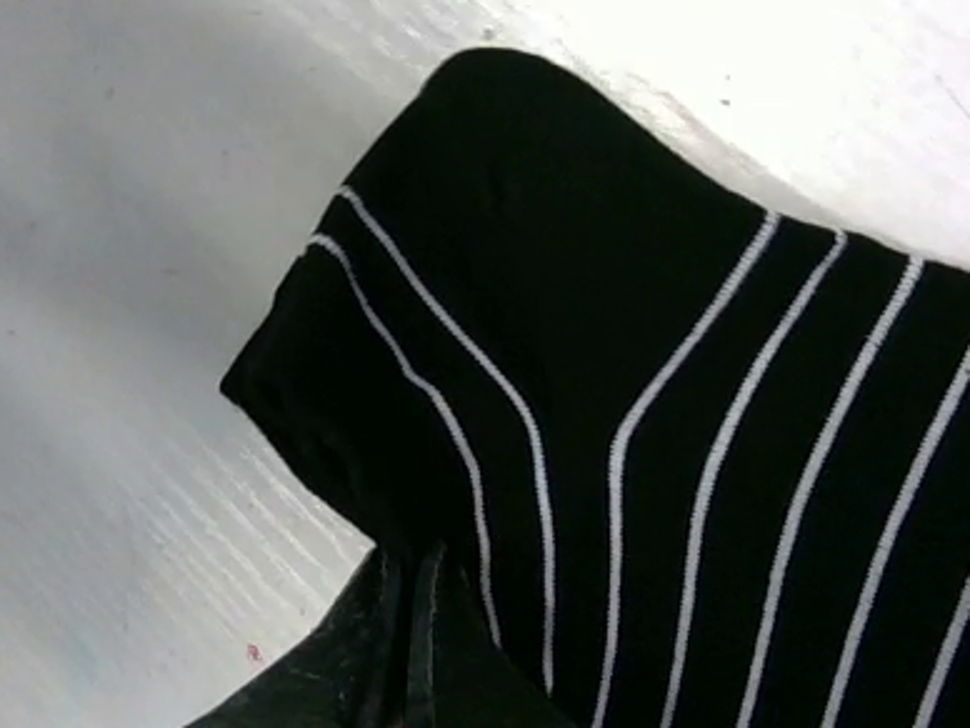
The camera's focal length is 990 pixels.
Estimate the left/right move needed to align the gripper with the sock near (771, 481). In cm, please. Right 4.7 cm.
